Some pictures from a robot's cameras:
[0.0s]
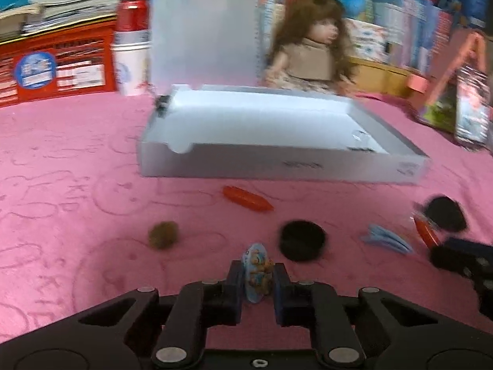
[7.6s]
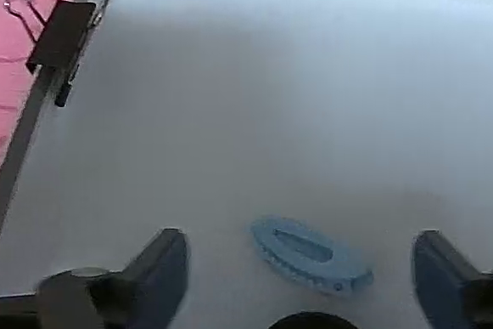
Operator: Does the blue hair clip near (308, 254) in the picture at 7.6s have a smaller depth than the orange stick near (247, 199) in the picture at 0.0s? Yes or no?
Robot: yes
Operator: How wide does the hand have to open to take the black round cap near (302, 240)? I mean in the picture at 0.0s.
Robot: approx. 3.3 centimeters
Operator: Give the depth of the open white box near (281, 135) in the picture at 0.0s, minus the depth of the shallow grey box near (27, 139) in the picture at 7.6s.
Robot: 18.3 centimeters
